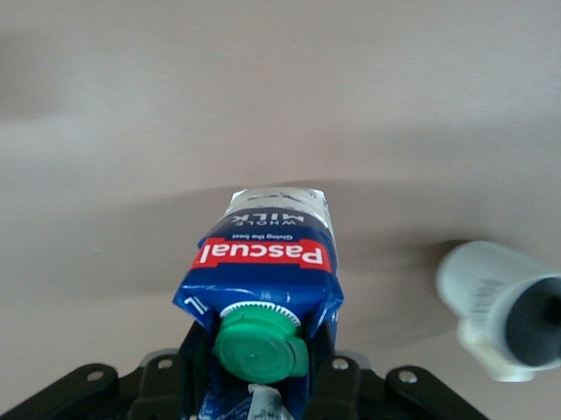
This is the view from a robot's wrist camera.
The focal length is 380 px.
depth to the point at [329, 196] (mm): 371
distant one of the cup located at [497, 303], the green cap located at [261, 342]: cup
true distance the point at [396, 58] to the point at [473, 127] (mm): 101
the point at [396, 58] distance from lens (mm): 345
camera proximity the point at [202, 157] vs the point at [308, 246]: point at [308, 246]
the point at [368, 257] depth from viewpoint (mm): 387
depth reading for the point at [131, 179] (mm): 363
